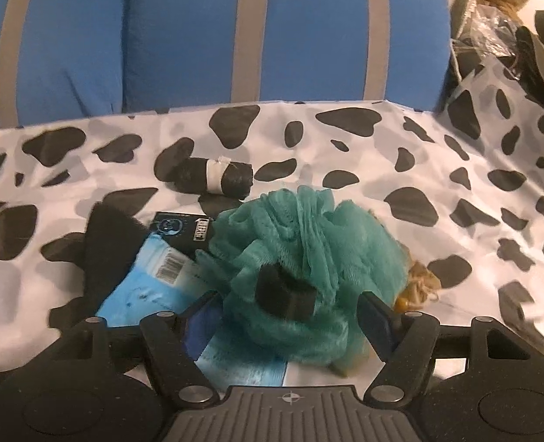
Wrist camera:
Question: Which is closer to where the photo was taken from, the surface at (373,319) or the surface at (497,135)? Answer in a sentence.
Answer: Between the surface at (373,319) and the surface at (497,135), the one that comes first in depth is the surface at (373,319).

Question: Is the surface at (156,328) located more distant from the camera compared to the surface at (399,182)? (yes/no)
Answer: no

Question: Determine whether the surface at (198,275) is positioned at a distance of less than 50 cm from the camera. (yes/no)
Answer: yes

Question: Depth order question: does the surface at (466,307) come after the surface at (516,69) going away from the camera? (yes/no)
Answer: no

Question: Tell me how far it is between the surface at (466,307) and the surface at (156,328). No need to be exact. Answer in a sentence.
Answer: The straight-line distance between the surface at (466,307) and the surface at (156,328) is 27 cm.

Question: Please compute the straight-line distance between the surface at (516,69) and the surface at (373,319). No need to be exact. Answer in a sentence.
Answer: The distance from the surface at (516,69) to the surface at (373,319) is 66 cm.

